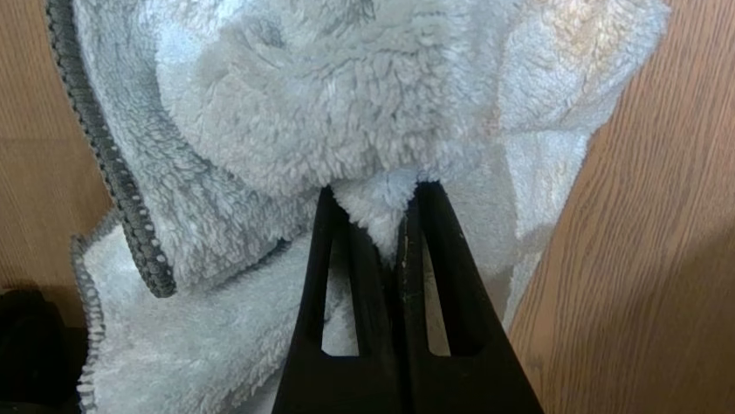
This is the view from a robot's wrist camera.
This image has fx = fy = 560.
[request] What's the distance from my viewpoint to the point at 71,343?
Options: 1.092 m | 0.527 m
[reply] 0.527 m
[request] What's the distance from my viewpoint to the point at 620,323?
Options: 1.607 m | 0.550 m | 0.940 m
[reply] 0.550 m
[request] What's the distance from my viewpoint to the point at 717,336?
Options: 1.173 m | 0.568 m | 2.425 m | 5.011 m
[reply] 0.568 m
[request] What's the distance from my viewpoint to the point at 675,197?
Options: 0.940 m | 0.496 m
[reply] 0.496 m
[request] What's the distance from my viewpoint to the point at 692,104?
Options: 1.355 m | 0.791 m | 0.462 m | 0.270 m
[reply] 0.462 m
